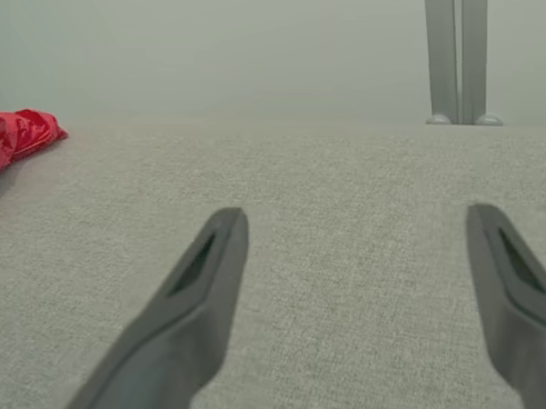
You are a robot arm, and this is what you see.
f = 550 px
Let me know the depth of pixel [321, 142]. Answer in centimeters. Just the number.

45.0

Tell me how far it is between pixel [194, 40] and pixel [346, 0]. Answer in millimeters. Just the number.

263

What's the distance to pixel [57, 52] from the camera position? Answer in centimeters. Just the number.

100.1

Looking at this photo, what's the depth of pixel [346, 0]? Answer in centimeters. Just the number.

71.8

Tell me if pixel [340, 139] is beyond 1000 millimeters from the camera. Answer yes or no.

no

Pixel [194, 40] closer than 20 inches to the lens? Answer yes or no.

no

